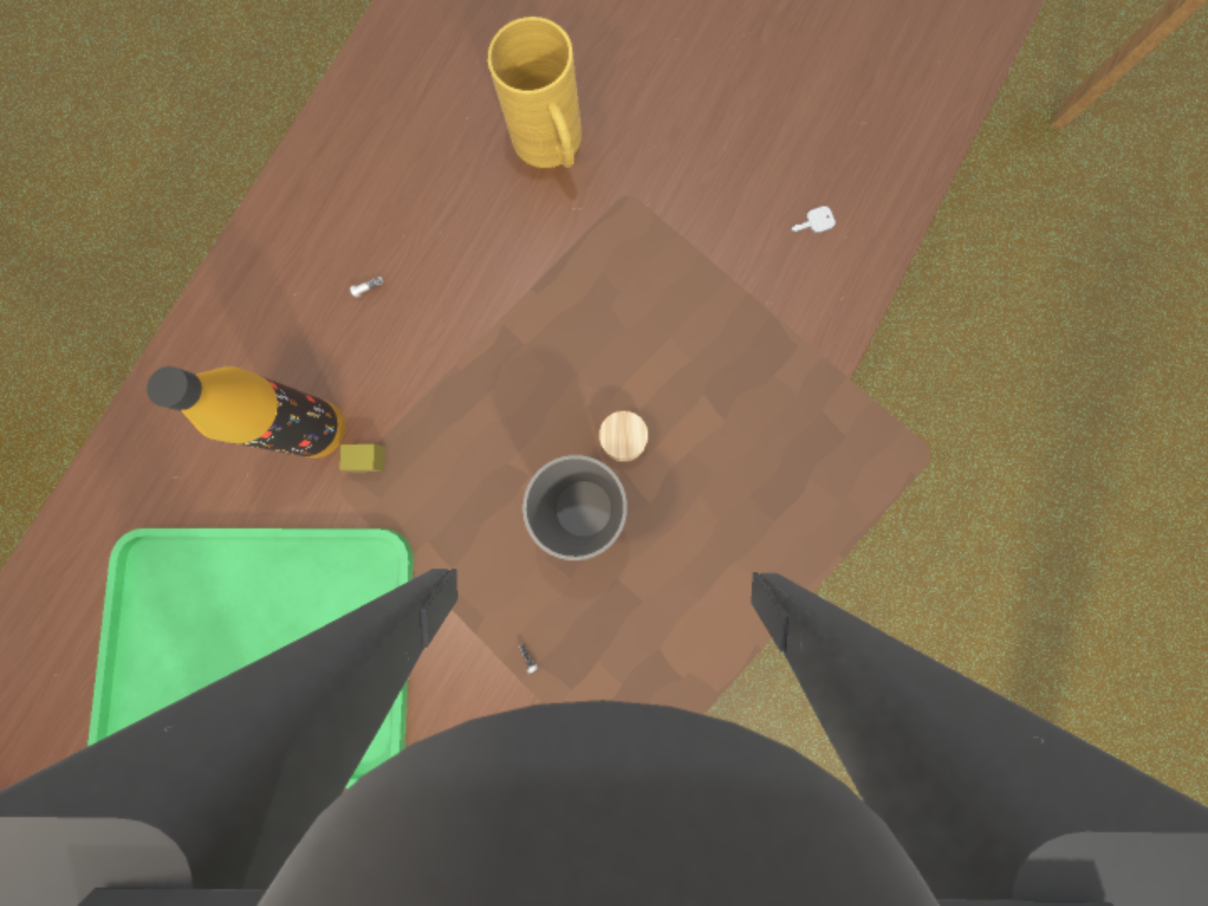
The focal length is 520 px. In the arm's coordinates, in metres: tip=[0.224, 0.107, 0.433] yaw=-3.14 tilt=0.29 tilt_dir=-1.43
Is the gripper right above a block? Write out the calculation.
Block: pixel (363, 457)
Going straight down, the gripper lands at: (619, 537)
Offset right in the picture: about -0.257 m
Offset up in the picture: about 0.076 m
Picture right, in the arm's axes = (cos(yaw), sin(yaw)) = (cos(-3.14), sin(-3.14)) = (-1.000, -0.002)
Picture up, in the arm's axes = (-sin(yaw), cos(yaw)) = (0.002, -1.000)
Move = offset right * picture right + offset up * picture up = -0.257 * (-1.000, -0.002) + 0.076 * (0.002, -1.000) = (0.257, -0.075) m
New position = tip + move = (0.224, 0.107) + (0.257, -0.075) = (0.481, 0.032) m
Distance to move = sqrt(0.257^2 + (-0.075)^2) = 0.268 m
Lined up (within 0.02 m)? 0.268 >= 0.02, so no
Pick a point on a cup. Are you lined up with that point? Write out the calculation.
Cup: pixel (574, 507)
Going straight down, the gripper lands at: (619, 537)
Offset right in the picture: about -0.046 m
Offset up in the picture: about 0.030 m
Picture right, in the arm's axes = (cos(yaw), sin(yaw)) = (cos(-3.14), sin(-3.14)) = (-1.000, -0.002)
Picture up, in the arm's axes = (-sin(yaw), cos(yaw)) = (0.002, -1.000)
Move = offset right * picture right + offset up * picture up = -0.046 * (-1.000, -0.002) + 0.030 * (0.002, -1.000) = (0.046, -0.030) m
New position = tip + move = (0.224, 0.107) + (0.046, -0.030) = (0.270, 0.077) m
Distance to move = sqrt(0.046^2 + (-0.030)^2) = 0.055 m
Lined up (within 0.02 m)? 0.055 >= 0.02, so no
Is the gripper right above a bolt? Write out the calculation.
Bolt: pixel (527, 658)
Going straight down, the gripper lands at: (619, 537)
Offset right in the picture: about -0.088 m
Offset up in the picture: about -0.117 m
Picture right, in the arm's axes = (cos(yaw), sin(yaw)) = (cos(-3.14), sin(-3.14)) = (-1.000, -0.002)
Picture up, in the arm's axes = (-sin(yaw), cos(yaw)) = (0.002, -1.000)
Move = offset right * picture right + offset up * picture up = -0.088 * (-1.000, -0.002) + (-0.117) * (0.002, -1.000) = (0.088, 0.117) m
New position = tip + move = (0.224, 0.107) + (0.088, 0.117) = (0.312, 0.224) m
Distance to move = sqrt(0.088^2 + 0.117^2) = 0.146 m
Lined up (within 0.02 m)? 0.146 >= 0.02, so no
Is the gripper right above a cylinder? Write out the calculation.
Cylinder: pixel (623, 435)
Going straight down, the gripper lands at: (619, 537)
Offset right in the picture: about 0.002 m
Offset up in the picture: about 0.101 m
Picture right, in the arm's axes = (cos(yaw), sin(yaw)) = (cos(-3.14), sin(-3.14)) = (-1.000, -0.002)
Picture up, in the arm's axes = (-sin(yaw), cos(yaw)) = (0.002, -1.000)
Move = offset right * picture right + offset up * picture up = 0.002 * (-1.000, -0.002) + 0.101 * (0.002, -1.000) = (-0.002, -0.101) m
New position = tip + move = (0.224, 0.107) + (-0.002, -0.101) = (0.222, 0.006) m
Distance to move = sqrt((-0.002)^2 + (-0.101)^2) = 0.101 m
Lined up (within 0.02 m)? 0.101 >= 0.02, so no
